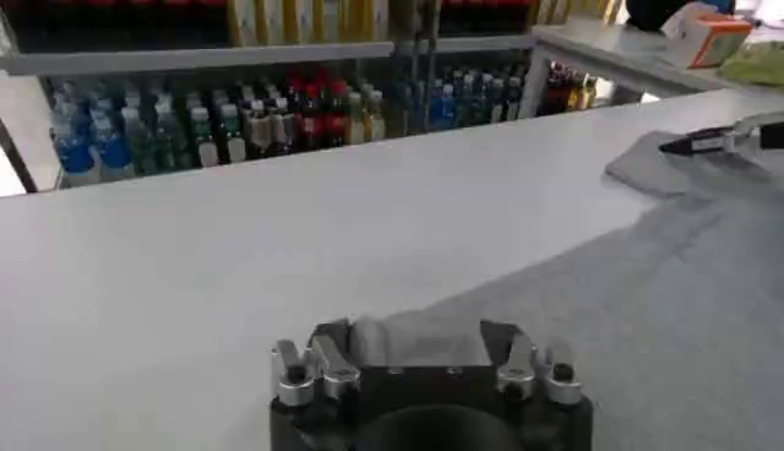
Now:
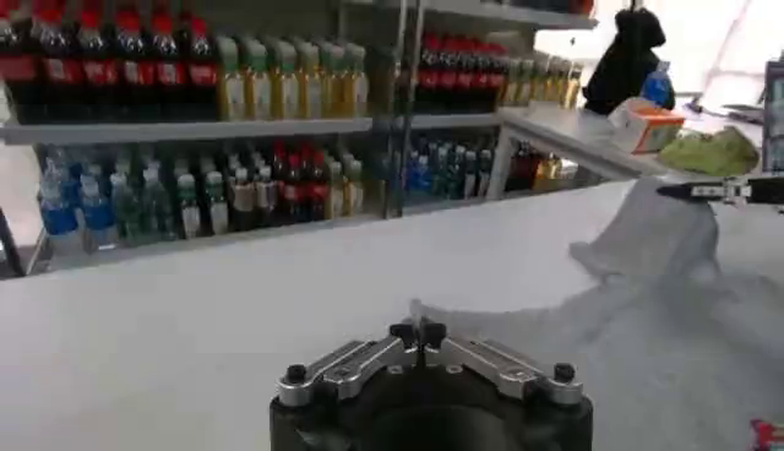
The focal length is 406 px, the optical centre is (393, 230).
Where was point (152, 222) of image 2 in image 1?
[169, 159]
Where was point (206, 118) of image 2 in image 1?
[215, 43]
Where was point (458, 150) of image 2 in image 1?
[485, 78]
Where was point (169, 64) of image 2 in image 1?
out of view
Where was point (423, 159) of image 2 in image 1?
[447, 89]
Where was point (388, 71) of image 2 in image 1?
out of view
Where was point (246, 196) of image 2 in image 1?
[263, 130]
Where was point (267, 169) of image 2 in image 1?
[283, 101]
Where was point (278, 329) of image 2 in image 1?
[318, 246]
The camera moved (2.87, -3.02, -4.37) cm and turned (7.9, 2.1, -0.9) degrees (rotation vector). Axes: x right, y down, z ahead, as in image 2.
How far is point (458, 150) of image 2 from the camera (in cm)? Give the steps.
Same point in image 1: (485, 78)
Lens distortion: small
Corrected for the turn = (485, 78) rotated by (-7.9, -2.1, 0.9) degrees = (468, 141)
Parallax in x = 468 - 458 = 10 px
Pixels from centre = 468 - 393 = 75 px
Depth = (focal length · move right - pixels from centre · move ahead) / parallax = (406 · 2.87 - 75 · (-4.37)) / 10 = (1165.22 - (-327.75)) / 10 = 1492.97 / 10 = 149.3 cm
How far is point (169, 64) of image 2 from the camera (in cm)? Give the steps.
Same point in image 1: out of view, so can't triangulate
Depth ≈ 95.8 cm
